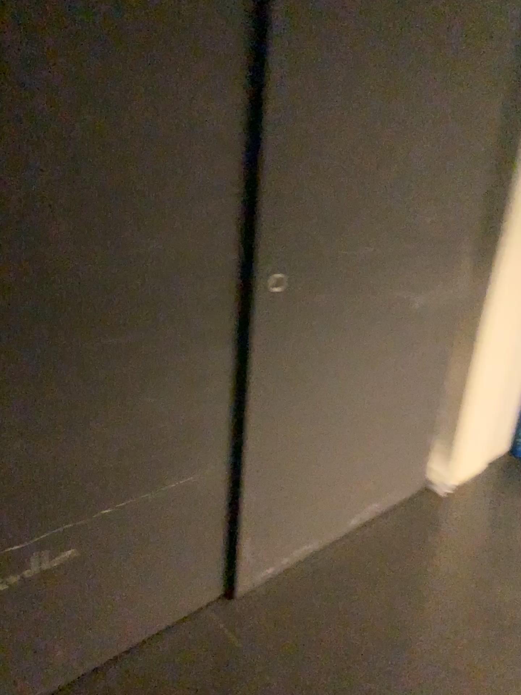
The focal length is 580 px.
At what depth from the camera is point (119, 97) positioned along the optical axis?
3.76 ft

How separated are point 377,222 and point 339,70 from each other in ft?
1.58

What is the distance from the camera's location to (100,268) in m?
1.23

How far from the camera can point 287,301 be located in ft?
5.35

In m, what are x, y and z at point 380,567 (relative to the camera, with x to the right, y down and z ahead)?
(0.42, 0.80, 2.04)

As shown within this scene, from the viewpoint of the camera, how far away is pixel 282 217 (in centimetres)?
151

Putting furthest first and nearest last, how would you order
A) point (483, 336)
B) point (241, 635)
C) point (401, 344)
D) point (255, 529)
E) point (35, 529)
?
point (483, 336) > point (401, 344) > point (255, 529) > point (241, 635) > point (35, 529)

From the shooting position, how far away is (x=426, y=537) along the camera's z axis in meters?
2.20

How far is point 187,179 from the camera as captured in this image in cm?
133

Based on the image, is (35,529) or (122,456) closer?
(35,529)

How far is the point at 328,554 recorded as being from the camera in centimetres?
209

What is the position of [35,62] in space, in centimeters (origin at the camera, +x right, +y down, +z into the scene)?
(-40, -49, 103)

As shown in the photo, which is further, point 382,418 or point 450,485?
point 450,485

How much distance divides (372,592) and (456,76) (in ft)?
5.54

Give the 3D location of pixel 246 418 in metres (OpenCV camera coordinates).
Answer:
(-0.04, 0.23, 1.68)

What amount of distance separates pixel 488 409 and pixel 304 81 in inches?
71.0

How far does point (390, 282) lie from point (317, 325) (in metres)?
0.36

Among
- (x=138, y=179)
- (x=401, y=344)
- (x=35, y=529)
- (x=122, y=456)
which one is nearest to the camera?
(x=138, y=179)

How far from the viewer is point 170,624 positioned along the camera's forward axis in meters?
1.76

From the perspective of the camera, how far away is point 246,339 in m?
1.57

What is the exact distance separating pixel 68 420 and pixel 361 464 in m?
1.24

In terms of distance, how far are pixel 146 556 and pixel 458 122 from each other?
5.49 ft

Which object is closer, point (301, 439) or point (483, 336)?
point (301, 439)
